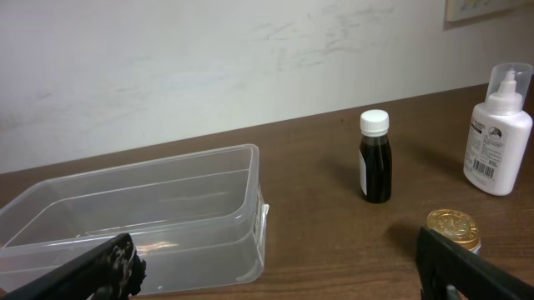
Prompt: Tell me the sideways distance I'd have to cover to line up with the small gold-lidded jar at (453, 223).
A) 16.1 cm to the right
B) 16.1 cm to the left
Response: A

Prompt: Tell me how much farther the gripper must advance to line up with the white bottle at (501, 123).
A) 13.0 cm
B) 18.6 cm
Response: B

Prompt: Sideways adjustment for the dark bottle at (375, 150)?
A) 12.5 cm to the left
B) 12.5 cm to the right
Response: B

